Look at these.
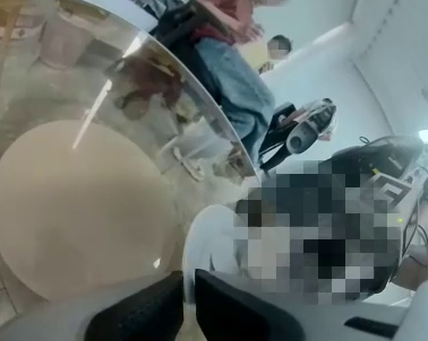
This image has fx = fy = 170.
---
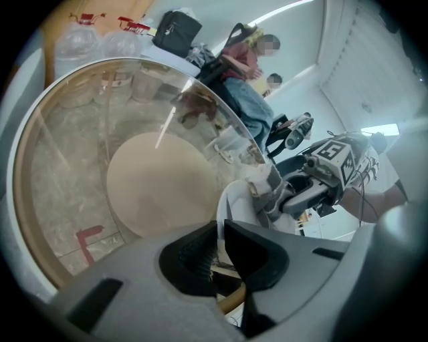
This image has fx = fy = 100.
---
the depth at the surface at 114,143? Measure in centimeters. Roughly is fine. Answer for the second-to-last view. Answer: 44 cm
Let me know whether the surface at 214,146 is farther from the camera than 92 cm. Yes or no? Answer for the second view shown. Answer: no
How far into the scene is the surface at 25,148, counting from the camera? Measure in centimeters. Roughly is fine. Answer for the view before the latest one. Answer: 22 cm
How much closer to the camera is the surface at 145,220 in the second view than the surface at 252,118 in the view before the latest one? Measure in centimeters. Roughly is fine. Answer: 70 cm
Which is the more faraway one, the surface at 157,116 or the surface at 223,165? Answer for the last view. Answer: the surface at 157,116
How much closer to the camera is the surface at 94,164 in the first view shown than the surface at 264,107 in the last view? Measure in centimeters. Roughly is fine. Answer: 41 cm
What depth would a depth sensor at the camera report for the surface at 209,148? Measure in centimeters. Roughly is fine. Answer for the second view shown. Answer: 58 cm
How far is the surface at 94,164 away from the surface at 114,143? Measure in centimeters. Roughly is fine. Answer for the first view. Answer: 11 cm
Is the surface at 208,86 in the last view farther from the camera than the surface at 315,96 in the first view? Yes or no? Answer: no
